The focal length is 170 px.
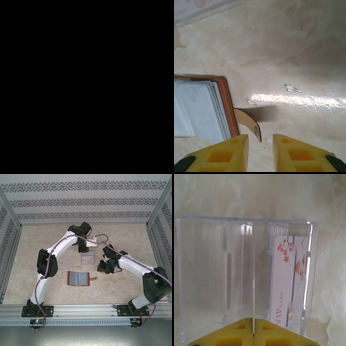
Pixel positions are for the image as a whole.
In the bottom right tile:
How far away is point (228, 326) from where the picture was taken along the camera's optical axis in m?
0.078

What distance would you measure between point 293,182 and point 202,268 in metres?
0.131

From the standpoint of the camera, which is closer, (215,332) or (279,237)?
(215,332)

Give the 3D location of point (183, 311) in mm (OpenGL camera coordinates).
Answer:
(-91, -61, -196)

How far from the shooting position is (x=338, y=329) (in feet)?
0.634

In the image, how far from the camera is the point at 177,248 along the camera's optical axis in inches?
7.33

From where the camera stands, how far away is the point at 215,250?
0.185m

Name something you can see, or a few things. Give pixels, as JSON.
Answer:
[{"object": "clear rack", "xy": [204, 281]}]

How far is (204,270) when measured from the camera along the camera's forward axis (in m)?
0.189

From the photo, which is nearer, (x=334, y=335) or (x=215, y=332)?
(x=215, y=332)

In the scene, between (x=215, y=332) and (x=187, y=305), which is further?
(x=187, y=305)

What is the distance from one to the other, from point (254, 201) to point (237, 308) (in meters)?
0.119

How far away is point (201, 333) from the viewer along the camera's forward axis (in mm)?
200

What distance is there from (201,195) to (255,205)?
0.058m

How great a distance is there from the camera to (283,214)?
0.584 ft

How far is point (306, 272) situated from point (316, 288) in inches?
1.11

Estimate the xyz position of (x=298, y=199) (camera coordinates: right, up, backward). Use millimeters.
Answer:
(38, 61, -176)

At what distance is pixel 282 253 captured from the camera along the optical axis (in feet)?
0.470
